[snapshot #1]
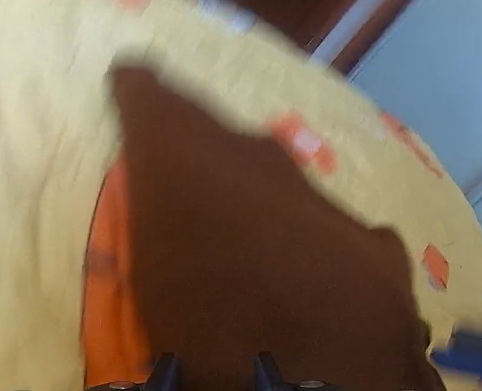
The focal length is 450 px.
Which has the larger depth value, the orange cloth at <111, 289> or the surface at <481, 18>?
The surface at <481, 18>.
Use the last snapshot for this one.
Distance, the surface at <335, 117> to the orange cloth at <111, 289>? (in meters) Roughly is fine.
0.5 m.
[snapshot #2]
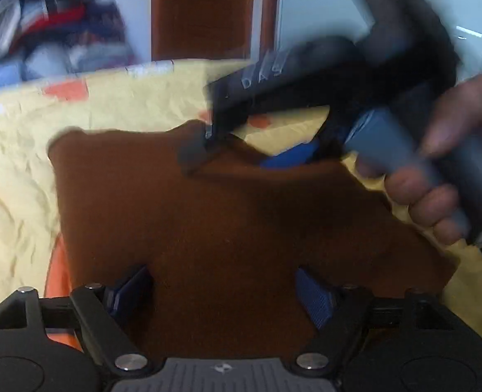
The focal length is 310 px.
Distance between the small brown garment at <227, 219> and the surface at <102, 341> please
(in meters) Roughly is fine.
0.1 m.
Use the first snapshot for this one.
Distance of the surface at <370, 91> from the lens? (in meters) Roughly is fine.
1.5 m.
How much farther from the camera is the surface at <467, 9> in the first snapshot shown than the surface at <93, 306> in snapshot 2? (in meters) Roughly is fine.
1.2 m.
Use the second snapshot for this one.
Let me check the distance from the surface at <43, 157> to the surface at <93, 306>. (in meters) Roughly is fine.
0.3 m.
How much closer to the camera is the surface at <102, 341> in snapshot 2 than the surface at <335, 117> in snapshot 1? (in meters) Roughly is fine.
0.6 m.
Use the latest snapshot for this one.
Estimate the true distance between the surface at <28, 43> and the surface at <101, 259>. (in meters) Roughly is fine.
1.9 m.
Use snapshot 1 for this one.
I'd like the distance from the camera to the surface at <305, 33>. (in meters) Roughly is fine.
2.7 m.
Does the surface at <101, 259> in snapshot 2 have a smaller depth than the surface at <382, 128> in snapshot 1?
Yes.
